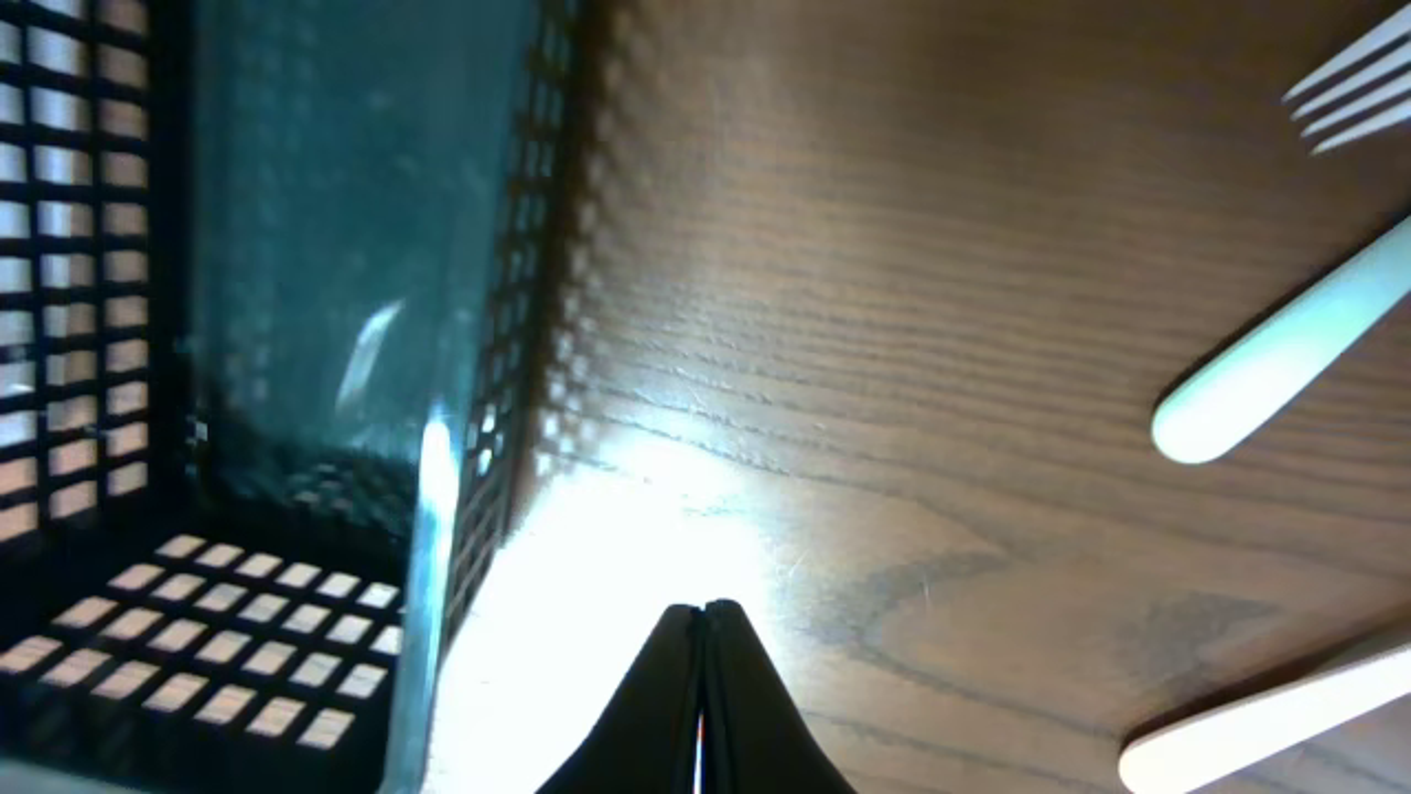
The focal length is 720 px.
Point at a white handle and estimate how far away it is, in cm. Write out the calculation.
Location: (1242, 387)
Opposite edges: (1271, 318), (1315, 376)
Size in pixels = √((1315 - 1271)² + (376 - 318)²) = 73 px
True size ≈ 2.0 cm
Distance from the camera = focal length × true size / size in pixels = 720 × 2.0 / 73 = 19.7 cm
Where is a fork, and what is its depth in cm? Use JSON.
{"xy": [1374, 69], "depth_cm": 17.1}
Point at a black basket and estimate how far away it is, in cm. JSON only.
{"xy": [281, 162], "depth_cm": 19.8}
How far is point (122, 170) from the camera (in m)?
0.18
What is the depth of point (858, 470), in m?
0.21
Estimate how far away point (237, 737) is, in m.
0.15
